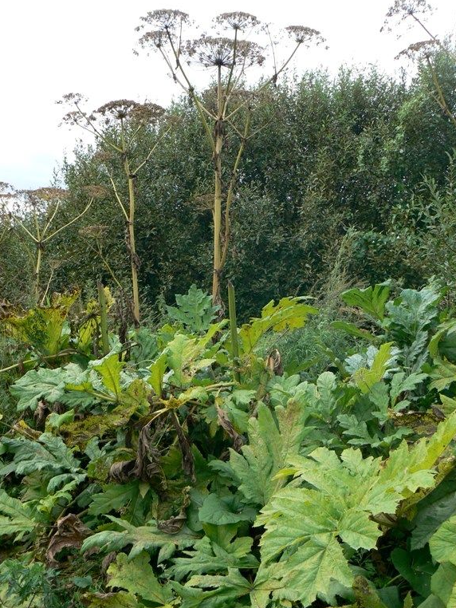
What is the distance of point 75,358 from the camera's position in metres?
3.03

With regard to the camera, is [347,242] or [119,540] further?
[347,242]

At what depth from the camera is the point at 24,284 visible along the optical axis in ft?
32.3

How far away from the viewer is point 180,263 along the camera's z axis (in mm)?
10441

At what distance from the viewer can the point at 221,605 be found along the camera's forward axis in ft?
5.62

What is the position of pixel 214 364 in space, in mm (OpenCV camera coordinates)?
(-57, 245, 2697)

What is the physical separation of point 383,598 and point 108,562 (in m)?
0.95

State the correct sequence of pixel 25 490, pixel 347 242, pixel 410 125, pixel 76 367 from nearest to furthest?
pixel 76 367, pixel 25 490, pixel 347 242, pixel 410 125

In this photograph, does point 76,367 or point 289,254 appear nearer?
point 76,367

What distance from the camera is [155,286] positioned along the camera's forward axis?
10.7 m

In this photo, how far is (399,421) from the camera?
1.93 metres

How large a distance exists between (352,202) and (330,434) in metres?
8.71

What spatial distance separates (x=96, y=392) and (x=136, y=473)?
0.32 meters

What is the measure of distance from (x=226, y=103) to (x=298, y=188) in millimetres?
5012

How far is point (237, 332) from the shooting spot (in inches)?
96.7

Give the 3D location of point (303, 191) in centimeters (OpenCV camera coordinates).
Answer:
(117, -176, 1033)

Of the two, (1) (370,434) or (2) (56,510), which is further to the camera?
(2) (56,510)

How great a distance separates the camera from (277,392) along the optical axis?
2120 millimetres

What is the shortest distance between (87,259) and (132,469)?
853cm

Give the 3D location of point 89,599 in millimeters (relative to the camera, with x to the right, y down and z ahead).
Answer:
(-395, 843, 1890)

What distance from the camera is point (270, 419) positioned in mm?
1935

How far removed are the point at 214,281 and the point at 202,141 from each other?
5672 mm

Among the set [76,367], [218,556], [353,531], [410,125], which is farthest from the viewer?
[410,125]
